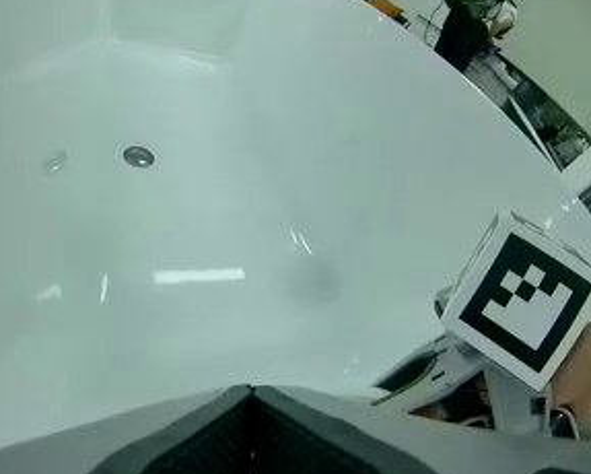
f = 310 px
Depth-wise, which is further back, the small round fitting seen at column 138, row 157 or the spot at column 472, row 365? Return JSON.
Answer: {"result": "small round fitting seen at column 138, row 157"}
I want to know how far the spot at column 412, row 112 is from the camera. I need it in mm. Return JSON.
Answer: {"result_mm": 548}
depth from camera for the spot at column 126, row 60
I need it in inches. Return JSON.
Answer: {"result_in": 29.6}
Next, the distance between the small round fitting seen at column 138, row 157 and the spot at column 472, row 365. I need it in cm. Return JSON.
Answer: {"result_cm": 64.2}
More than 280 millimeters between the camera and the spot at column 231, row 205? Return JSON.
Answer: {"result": true}
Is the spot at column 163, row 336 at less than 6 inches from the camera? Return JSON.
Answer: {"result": false}
